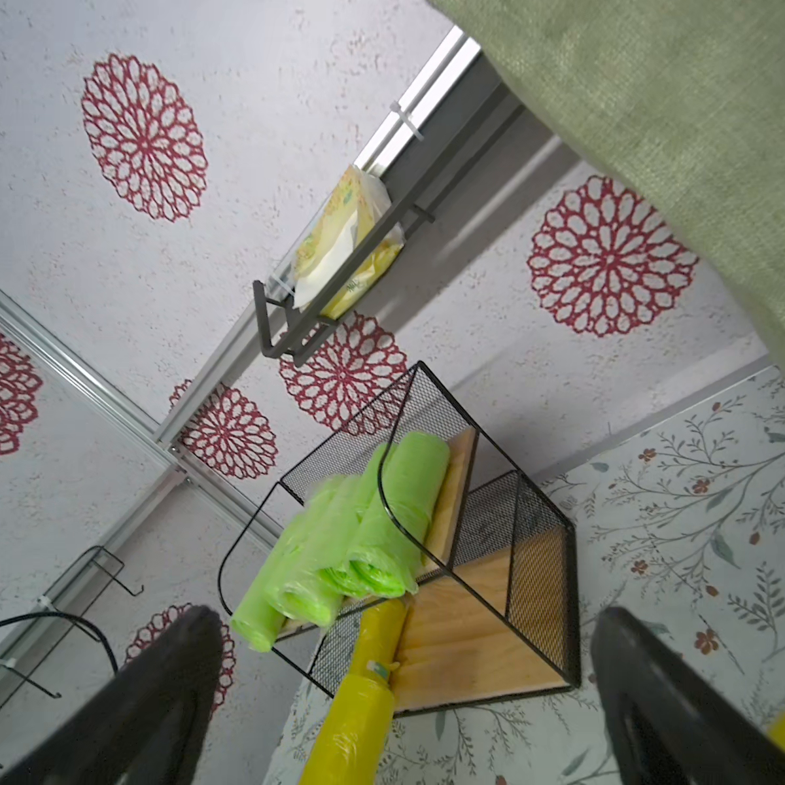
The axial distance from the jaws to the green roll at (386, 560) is 7.1 in.
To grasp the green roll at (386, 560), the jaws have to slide left.
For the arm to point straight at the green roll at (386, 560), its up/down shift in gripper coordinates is 6.8 in down.
